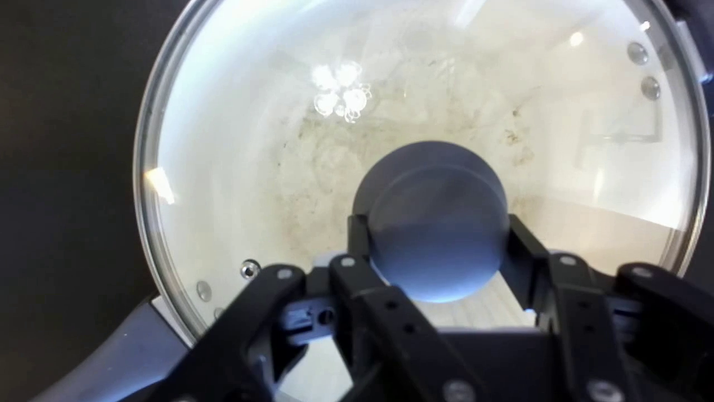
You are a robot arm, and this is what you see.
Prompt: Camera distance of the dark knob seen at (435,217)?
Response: That's 0.153 meters.

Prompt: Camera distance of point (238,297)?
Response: That's 0.106 meters.

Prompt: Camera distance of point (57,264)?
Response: That's 0.297 meters.

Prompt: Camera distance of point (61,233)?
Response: That's 0.292 meters.

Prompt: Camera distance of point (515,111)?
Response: That's 0.250 meters.

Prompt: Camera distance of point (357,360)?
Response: That's 0.106 meters.

